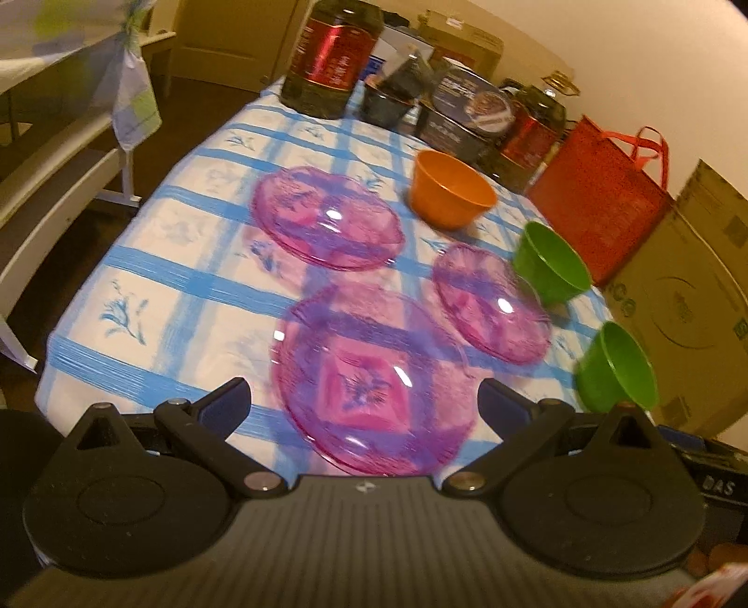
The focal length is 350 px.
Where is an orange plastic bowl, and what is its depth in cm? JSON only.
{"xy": [450, 193], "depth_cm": 45.7}
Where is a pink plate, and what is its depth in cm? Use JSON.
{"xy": [320, 216], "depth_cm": 43.3}
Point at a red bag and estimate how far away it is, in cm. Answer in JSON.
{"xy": [596, 195], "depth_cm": 64.5}
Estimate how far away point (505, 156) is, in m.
0.77
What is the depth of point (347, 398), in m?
0.29
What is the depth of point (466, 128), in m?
0.71
